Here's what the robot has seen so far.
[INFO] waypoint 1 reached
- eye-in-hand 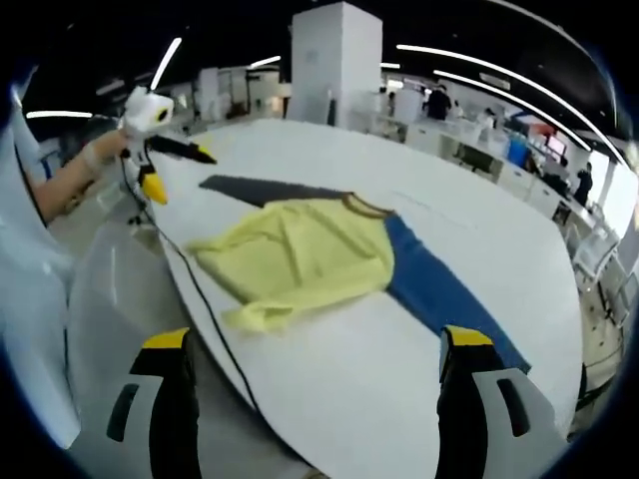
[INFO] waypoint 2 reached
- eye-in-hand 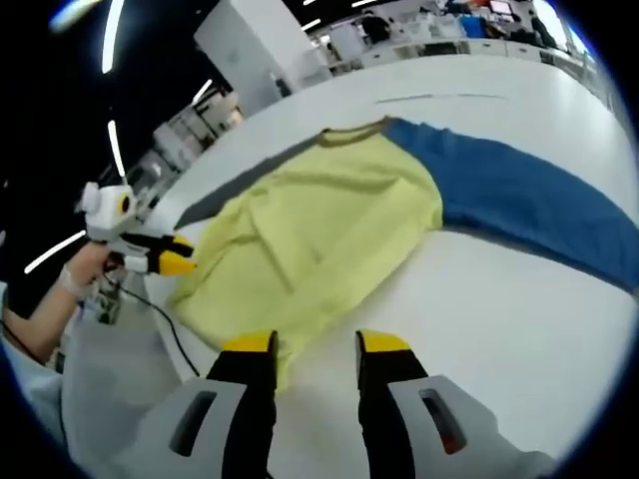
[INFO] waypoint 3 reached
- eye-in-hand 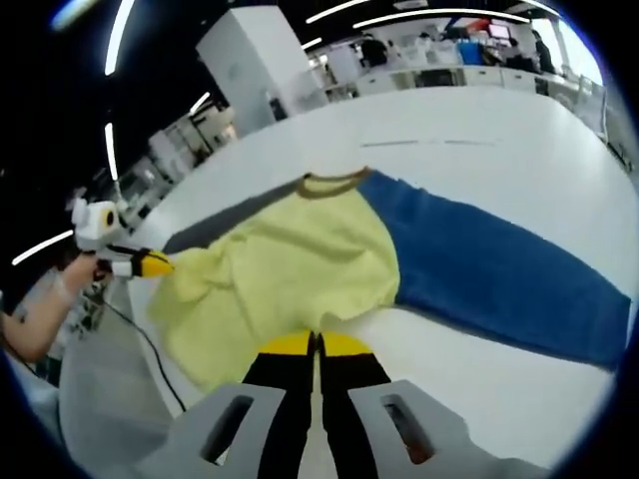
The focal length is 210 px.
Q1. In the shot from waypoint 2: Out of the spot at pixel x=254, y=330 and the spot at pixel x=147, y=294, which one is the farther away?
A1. the spot at pixel x=147, y=294

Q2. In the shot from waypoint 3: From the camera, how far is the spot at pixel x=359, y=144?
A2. approx. 422 mm

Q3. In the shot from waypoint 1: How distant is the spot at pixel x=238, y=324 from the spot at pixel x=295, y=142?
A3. approx. 928 mm

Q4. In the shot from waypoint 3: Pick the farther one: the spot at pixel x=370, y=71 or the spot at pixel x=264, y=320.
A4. the spot at pixel x=370, y=71

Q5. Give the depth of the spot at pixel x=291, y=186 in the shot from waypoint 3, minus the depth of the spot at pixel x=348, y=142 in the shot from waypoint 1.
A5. -586 mm

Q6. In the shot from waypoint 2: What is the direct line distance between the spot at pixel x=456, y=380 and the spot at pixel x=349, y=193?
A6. approx. 194 mm

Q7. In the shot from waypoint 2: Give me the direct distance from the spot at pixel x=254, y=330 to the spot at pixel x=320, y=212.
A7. approx. 134 mm

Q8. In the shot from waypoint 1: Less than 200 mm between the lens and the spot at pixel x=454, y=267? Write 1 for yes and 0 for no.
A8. 0

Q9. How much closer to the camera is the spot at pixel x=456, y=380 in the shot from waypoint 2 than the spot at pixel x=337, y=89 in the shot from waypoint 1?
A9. 2241 mm

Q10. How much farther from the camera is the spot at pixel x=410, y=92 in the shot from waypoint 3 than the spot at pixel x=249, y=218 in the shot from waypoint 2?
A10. 349 mm

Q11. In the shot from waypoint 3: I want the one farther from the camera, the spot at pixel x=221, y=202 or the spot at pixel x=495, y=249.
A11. the spot at pixel x=221, y=202

